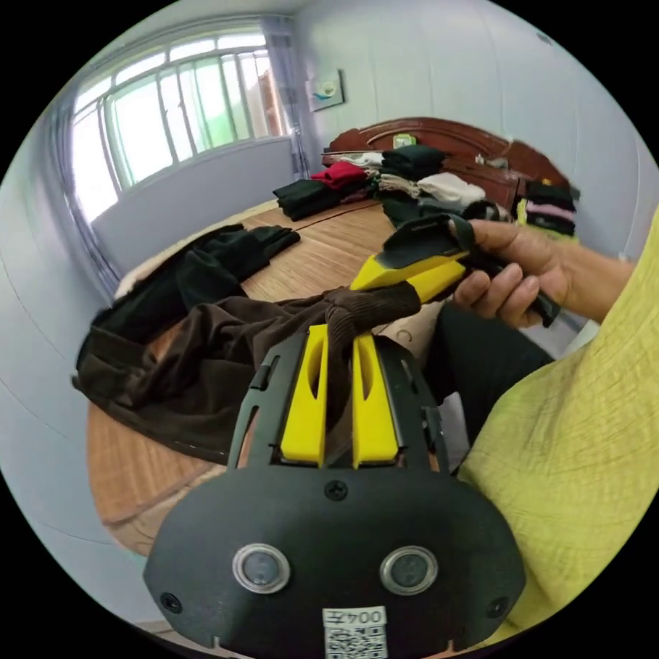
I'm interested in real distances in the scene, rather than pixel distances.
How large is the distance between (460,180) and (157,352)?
1804mm

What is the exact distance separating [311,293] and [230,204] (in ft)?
7.50

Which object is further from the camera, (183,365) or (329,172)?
(329,172)

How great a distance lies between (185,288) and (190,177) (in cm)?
204.6

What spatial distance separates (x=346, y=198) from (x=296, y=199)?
394mm

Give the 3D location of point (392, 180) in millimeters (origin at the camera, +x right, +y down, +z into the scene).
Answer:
(420, -1008, 1135)

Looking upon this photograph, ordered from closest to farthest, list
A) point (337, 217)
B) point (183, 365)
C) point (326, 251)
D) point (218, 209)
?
point (183, 365)
point (326, 251)
point (337, 217)
point (218, 209)

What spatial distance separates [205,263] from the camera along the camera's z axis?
0.68 metres

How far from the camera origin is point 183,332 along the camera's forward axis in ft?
1.53

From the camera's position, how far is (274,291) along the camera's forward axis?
2.191 ft

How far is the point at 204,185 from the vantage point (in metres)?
1.72

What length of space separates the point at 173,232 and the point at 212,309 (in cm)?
217.6

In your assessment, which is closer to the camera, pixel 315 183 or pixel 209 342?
pixel 209 342

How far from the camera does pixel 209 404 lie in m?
0.40

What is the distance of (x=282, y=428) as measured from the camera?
0.225ft

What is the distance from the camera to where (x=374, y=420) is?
7.1 cm

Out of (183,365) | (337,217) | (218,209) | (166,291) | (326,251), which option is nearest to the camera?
(183,365)

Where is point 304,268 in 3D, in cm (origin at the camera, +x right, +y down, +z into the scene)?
(-9.2, -22.7, 74.2)

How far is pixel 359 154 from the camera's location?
1659 mm

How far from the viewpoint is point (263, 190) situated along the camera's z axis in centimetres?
222.4

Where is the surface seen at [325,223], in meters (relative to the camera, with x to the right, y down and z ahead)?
(-0.027, -0.591, 1.059)

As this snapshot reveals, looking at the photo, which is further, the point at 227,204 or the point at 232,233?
the point at 227,204

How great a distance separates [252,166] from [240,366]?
268.3 centimetres
